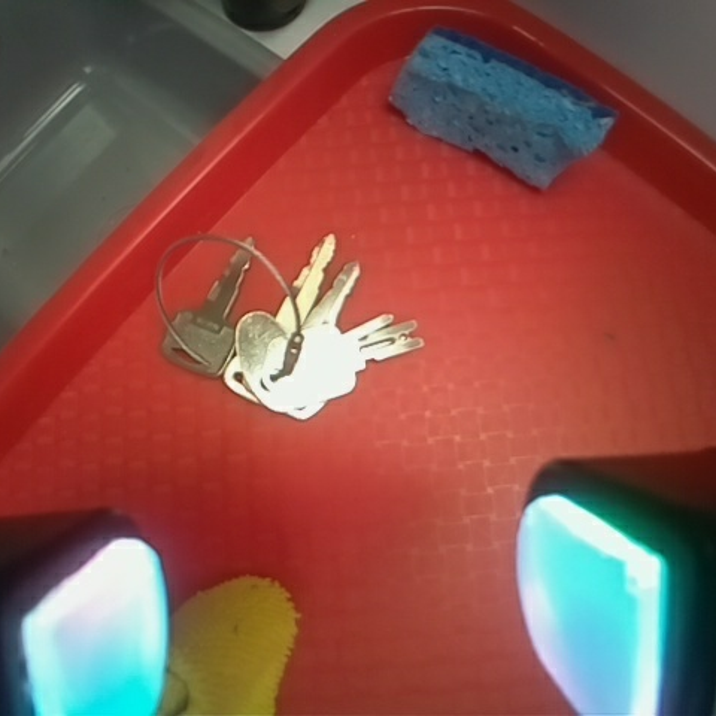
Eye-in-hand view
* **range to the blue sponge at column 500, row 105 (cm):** 15
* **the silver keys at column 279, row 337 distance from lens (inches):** 6
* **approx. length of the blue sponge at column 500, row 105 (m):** 0.06
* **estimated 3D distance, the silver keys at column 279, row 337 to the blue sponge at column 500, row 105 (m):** 0.10
